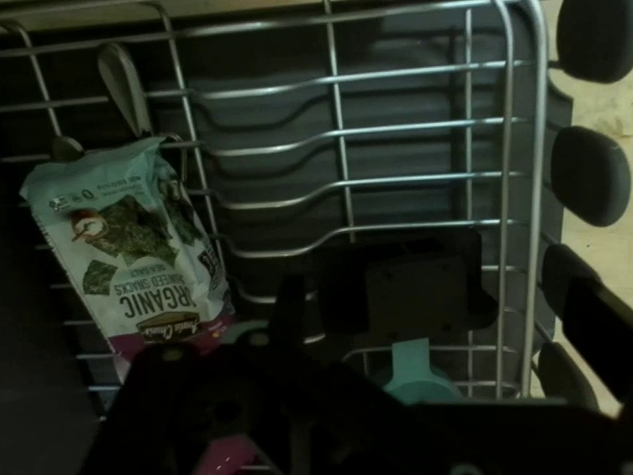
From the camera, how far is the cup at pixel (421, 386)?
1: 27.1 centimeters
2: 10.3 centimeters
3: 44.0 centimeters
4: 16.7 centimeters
1
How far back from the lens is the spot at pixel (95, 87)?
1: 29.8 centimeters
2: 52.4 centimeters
1
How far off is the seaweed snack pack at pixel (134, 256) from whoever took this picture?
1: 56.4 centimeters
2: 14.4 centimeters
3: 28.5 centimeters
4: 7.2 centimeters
3
